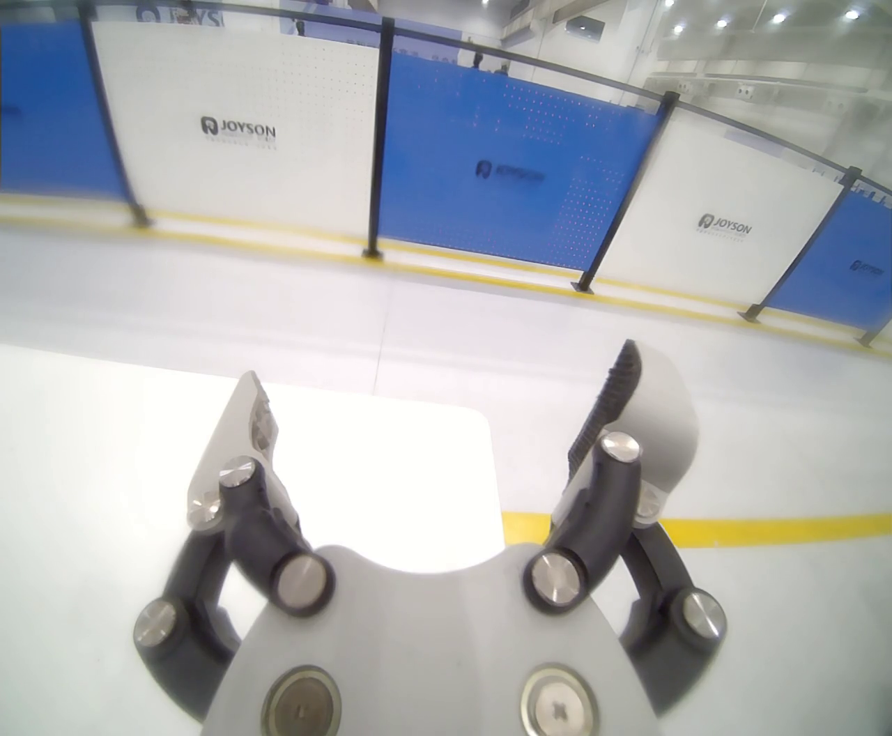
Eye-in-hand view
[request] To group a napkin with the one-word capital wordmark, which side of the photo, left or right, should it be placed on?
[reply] Left.
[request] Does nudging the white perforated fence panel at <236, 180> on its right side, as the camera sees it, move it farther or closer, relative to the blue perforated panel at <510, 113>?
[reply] Farther.
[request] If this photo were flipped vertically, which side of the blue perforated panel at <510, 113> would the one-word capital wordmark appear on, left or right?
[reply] Left.
